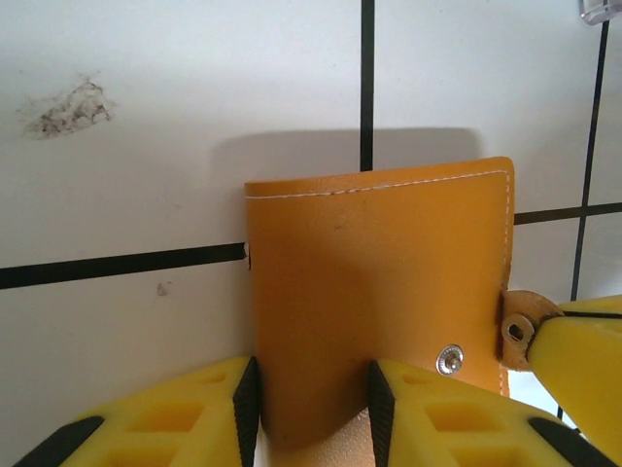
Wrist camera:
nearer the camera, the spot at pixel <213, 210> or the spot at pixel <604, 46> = the spot at pixel <213, 210>
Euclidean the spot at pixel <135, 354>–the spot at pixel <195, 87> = 6 centimetres
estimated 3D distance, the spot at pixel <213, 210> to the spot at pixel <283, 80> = 3 centimetres
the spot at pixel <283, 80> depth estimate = 9 centimetres
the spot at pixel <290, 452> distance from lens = 9 centimetres
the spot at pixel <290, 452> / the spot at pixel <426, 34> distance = 11 centimetres
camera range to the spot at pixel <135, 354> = 8 centimetres
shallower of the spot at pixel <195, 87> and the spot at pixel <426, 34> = the spot at pixel <195, 87>
